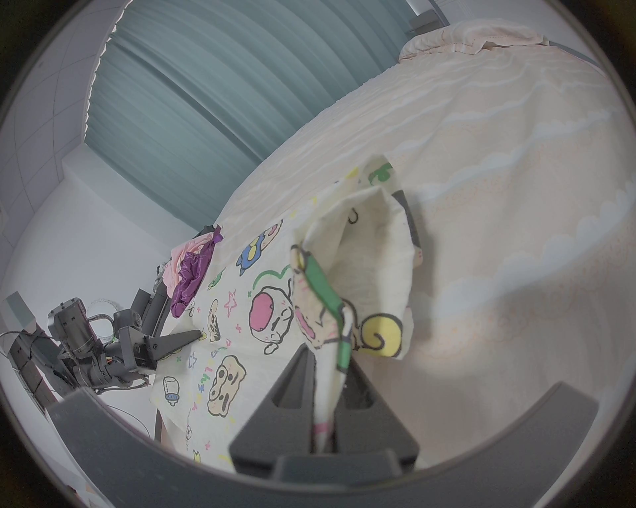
Tell me how far it is between the spot at [212, 133] and the spot at [331, 121]. (Unit: cm) The distance is about 138.0 centimeters.
How far back from the spot at [435, 236] is the spot at [331, 121] along the optical axis (cm)? The spot at [331, 121] sits 37.5 centimeters further back.
How do the spot at [237, 338] and the spot at [212, 133] compare, which is closer to the camera? Should be the spot at [237, 338].
Estimate depth: the spot at [473, 266]. (Unit: cm) Looks like 6.4 centimeters.
I want to know how far the spot at [265, 172] is from the camera. (Unit: cm) It's roughly 66.3 centimeters from the lens.
